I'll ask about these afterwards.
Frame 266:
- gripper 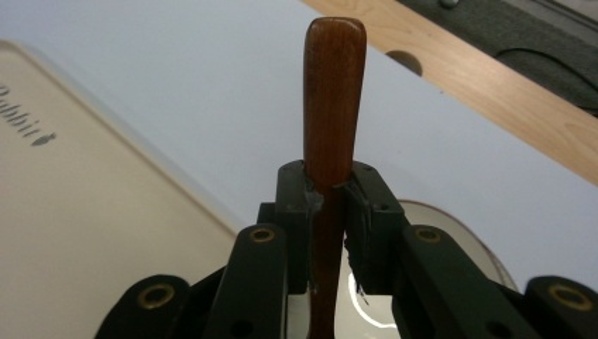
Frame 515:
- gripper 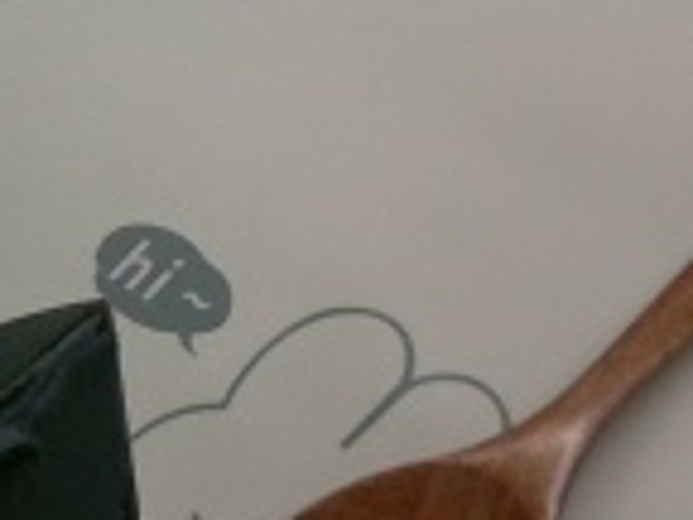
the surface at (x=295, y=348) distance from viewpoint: 0.19 m.
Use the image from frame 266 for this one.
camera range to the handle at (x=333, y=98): 0.08 m.
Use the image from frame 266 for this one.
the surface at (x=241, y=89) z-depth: 0.31 m.
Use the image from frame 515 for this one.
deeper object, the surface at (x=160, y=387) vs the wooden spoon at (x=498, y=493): The surface at (x=160, y=387).
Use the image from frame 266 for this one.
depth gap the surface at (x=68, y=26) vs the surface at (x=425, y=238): 0.25 m.
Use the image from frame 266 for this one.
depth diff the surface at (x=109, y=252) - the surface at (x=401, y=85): -0.07 m.
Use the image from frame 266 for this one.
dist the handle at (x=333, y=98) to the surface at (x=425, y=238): 0.04 m.
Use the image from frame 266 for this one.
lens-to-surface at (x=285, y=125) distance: 0.29 m.
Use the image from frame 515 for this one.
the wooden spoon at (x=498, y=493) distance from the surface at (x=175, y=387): 0.06 m.
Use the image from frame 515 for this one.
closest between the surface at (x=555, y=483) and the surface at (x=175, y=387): The surface at (x=555, y=483).
